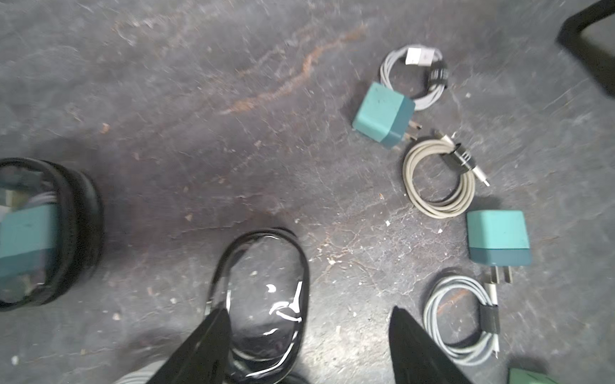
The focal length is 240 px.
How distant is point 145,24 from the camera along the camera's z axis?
0.237m

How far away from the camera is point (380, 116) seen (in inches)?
8.61

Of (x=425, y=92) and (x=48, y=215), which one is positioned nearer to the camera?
(x=48, y=215)

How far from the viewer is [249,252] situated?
8.63 inches

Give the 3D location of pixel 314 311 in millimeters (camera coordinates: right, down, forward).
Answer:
(7, 101, 218)

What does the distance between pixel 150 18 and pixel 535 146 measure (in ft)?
1.387

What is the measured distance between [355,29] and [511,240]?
0.246 m

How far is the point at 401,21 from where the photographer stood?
0.865 feet

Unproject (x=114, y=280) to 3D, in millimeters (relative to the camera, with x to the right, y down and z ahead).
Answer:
(-168, 72, 207)

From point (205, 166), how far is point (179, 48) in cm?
11.7

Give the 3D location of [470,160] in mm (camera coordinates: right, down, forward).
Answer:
(156, -28, 231)

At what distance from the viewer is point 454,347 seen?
0.739 ft

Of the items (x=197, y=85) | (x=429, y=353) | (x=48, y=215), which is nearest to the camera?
(x=429, y=353)

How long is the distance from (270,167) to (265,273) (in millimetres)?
93

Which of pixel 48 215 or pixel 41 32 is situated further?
pixel 41 32

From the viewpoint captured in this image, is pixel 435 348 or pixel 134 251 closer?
pixel 435 348

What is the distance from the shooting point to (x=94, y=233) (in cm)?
20.0

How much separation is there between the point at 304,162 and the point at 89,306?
0.720 feet

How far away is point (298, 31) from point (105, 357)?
1.090 feet

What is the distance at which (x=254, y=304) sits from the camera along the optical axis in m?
0.214

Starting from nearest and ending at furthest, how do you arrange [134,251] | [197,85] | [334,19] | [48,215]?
[48,215]
[134,251]
[197,85]
[334,19]

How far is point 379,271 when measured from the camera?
228 millimetres

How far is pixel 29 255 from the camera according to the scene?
17.3cm
